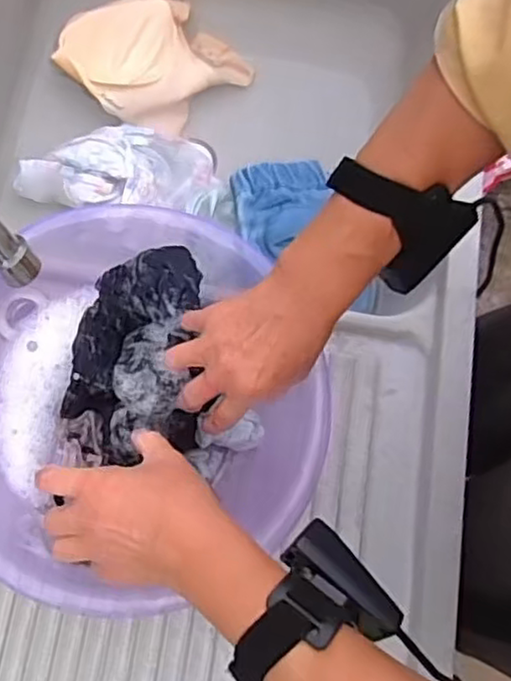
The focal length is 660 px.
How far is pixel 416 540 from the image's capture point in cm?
60.2

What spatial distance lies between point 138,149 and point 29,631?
1.763ft

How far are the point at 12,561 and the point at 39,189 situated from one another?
45.7 cm

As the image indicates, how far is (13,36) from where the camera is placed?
77.8 cm

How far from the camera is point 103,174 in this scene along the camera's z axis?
0.76m

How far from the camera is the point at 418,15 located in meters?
0.95

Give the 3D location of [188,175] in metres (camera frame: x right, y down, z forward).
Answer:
(-0.088, -0.206, 0.815)

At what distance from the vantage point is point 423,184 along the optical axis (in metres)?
0.41

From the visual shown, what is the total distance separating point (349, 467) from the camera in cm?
63.3

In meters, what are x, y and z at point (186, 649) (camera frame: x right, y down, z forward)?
(-0.063, 0.261, 0.573)

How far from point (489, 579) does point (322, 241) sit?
34.4 centimetres

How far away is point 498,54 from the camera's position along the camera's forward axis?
364 mm

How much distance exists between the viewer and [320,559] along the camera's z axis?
1.332ft

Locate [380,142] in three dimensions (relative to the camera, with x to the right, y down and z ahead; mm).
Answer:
(70, -120, 416)

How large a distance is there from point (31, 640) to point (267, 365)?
0.32 meters

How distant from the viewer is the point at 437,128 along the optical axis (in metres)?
0.40
